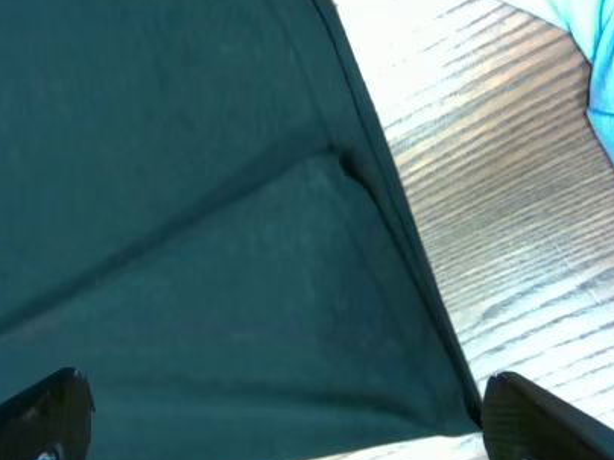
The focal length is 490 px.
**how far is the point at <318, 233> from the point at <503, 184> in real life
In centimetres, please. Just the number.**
9.1

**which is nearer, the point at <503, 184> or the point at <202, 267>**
point at <503, 184>

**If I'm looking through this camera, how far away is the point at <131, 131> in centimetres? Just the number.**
26.0

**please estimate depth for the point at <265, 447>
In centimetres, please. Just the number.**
30.1

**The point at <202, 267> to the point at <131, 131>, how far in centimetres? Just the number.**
8.4

